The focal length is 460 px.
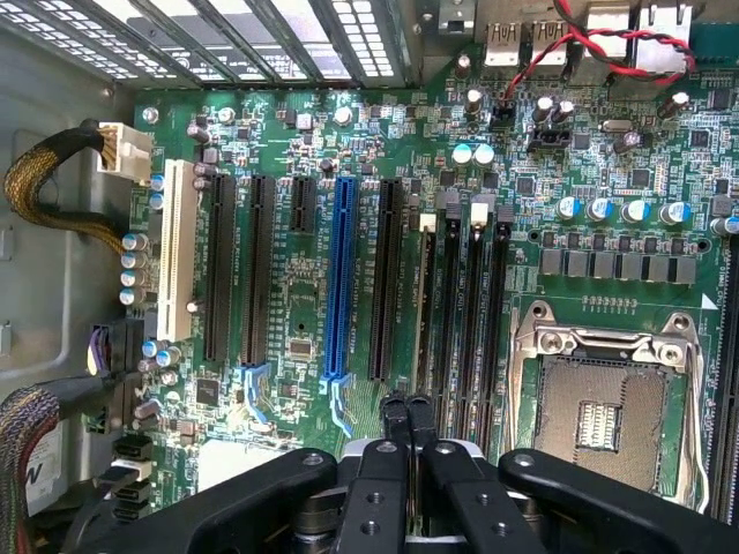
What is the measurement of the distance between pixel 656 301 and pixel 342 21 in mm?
164

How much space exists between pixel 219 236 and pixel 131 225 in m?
0.056

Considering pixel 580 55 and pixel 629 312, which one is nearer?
pixel 580 55

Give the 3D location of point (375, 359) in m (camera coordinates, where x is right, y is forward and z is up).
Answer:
(0.003, 0.202, -0.034)

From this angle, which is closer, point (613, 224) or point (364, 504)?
point (364, 504)

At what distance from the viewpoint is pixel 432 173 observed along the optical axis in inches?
7.99

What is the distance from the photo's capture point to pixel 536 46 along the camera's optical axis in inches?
7.02

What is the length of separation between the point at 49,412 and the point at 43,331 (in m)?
0.054

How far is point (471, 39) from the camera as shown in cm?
19.0

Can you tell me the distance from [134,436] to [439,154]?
20.9 centimetres

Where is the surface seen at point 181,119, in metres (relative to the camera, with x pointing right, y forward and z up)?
(-0.093, 0.224, 0.081)

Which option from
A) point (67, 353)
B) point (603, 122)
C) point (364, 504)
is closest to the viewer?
point (364, 504)

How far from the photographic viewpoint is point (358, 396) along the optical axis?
0.213m

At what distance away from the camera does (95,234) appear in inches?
8.49

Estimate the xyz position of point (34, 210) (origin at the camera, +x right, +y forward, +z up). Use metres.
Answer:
(-0.129, 0.173, 0.028)

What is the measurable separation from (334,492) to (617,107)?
0.608 feet

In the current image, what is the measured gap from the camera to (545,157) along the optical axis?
19.4 centimetres

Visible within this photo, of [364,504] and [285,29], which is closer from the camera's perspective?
[364,504]

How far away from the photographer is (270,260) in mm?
218

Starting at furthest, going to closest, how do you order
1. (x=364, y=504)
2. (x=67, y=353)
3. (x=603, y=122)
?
(x=67, y=353) → (x=603, y=122) → (x=364, y=504)

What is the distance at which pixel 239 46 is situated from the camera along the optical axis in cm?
17.7

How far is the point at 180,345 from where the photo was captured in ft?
0.752

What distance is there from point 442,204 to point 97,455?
214 millimetres
